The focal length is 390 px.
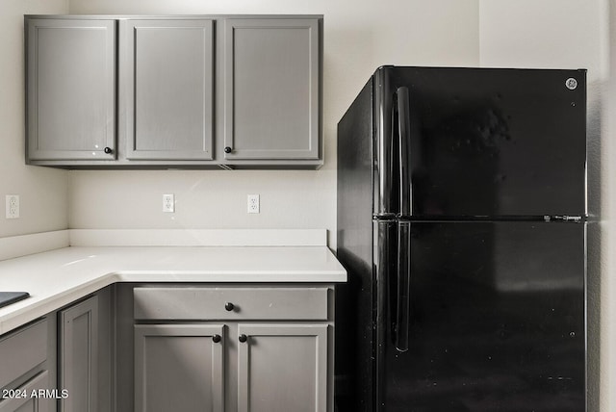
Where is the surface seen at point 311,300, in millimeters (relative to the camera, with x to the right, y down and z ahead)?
(14, 390, 1585)

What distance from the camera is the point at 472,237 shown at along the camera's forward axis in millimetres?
1250

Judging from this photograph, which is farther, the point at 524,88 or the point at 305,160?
the point at 305,160

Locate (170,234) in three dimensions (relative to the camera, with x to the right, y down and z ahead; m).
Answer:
(-0.82, 0.17, 2.30)

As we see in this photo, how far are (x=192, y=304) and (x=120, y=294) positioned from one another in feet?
0.99

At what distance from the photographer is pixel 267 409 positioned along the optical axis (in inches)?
62.1

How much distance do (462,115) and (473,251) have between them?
0.44m

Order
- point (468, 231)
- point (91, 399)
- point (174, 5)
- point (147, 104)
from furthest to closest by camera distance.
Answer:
point (174, 5) → point (147, 104) → point (91, 399) → point (468, 231)

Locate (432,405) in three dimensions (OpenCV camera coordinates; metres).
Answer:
(0.41, 0.65, 1.25)

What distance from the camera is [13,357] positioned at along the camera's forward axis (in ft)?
3.49

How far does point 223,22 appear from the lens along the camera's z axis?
1949mm

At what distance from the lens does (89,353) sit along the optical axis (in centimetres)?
146

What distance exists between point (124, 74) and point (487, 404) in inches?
83.8

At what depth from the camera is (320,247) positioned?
7.43 ft

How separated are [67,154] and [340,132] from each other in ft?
4.66

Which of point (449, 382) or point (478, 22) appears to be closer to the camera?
point (449, 382)

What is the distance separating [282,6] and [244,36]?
512 mm

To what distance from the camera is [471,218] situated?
1256mm

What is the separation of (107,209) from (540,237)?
7.30ft

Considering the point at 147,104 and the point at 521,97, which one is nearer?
the point at 521,97

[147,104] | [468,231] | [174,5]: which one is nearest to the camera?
[468,231]

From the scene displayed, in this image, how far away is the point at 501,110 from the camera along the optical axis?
126 centimetres

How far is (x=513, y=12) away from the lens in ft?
6.32
